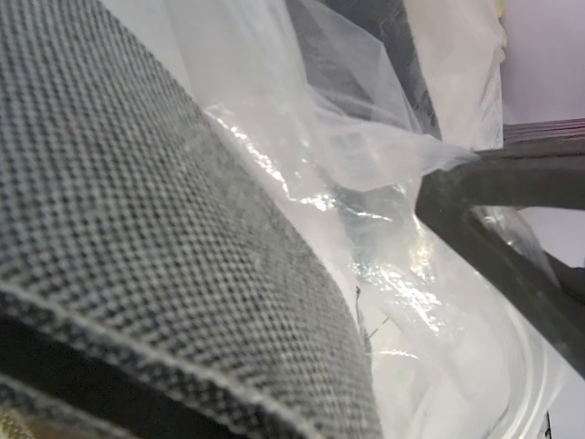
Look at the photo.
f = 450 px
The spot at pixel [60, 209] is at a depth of 7.4 cm.
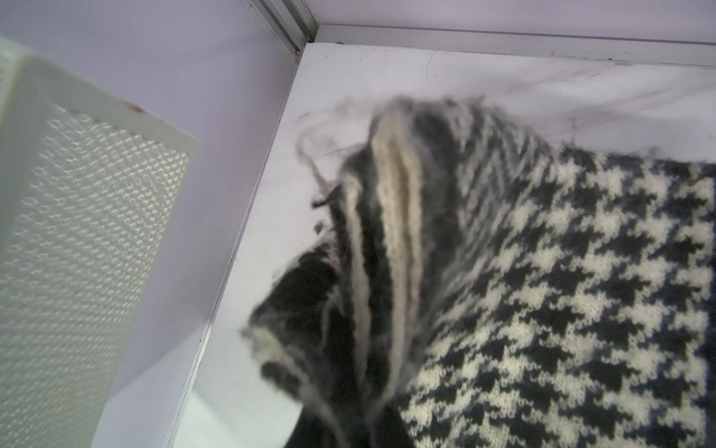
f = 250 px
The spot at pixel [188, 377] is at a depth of 28.0 cm.
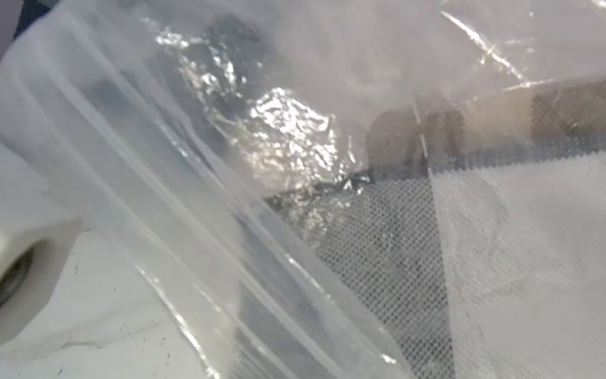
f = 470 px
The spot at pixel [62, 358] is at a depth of 46.2 cm.
